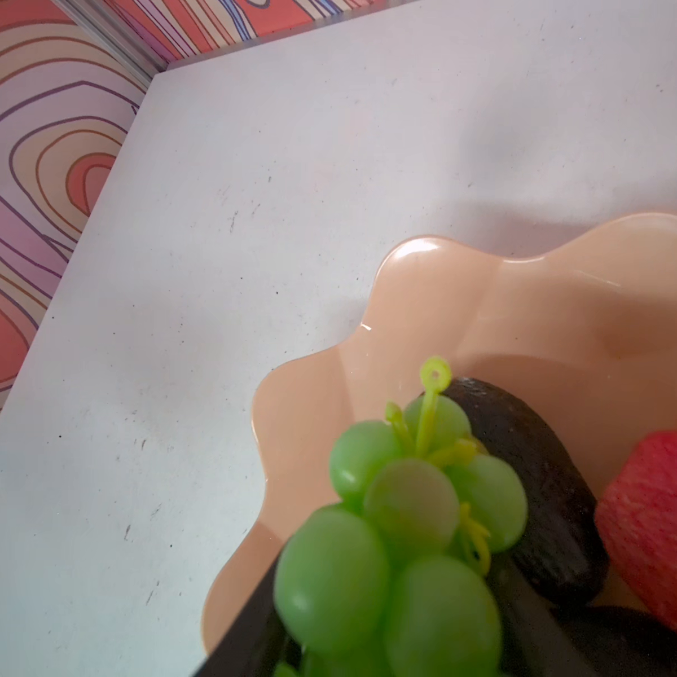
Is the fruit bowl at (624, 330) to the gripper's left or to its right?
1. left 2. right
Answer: 2. right
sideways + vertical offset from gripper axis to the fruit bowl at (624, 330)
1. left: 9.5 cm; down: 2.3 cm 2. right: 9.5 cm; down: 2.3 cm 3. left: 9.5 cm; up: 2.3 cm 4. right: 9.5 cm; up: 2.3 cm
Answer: 4. right: 9.5 cm; up: 2.3 cm
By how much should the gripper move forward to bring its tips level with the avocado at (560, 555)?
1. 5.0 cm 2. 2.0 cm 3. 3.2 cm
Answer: 2. 2.0 cm
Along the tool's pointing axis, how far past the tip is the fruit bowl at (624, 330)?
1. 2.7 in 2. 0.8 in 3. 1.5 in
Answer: 1. 2.7 in
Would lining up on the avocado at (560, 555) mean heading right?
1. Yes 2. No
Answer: 1. Yes
